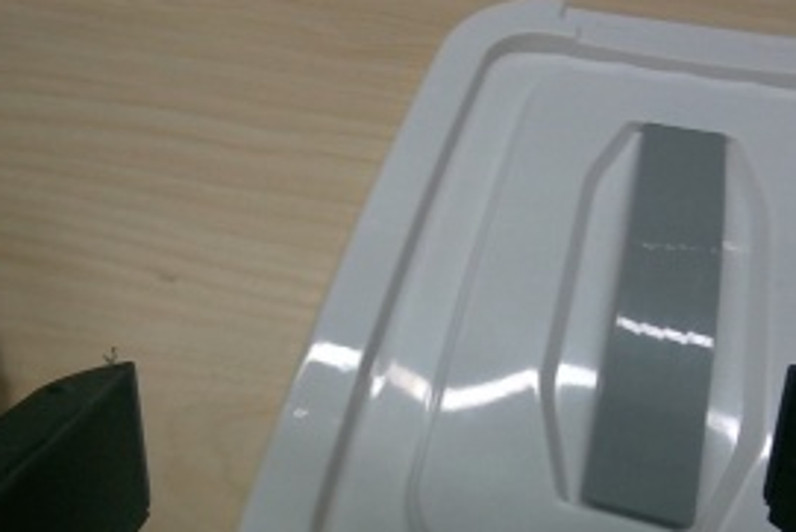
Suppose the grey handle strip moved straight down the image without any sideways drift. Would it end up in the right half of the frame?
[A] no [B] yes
[B] yes
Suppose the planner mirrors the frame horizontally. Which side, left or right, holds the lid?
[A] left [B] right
[A] left
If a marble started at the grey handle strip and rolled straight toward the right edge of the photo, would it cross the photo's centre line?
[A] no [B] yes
[A] no
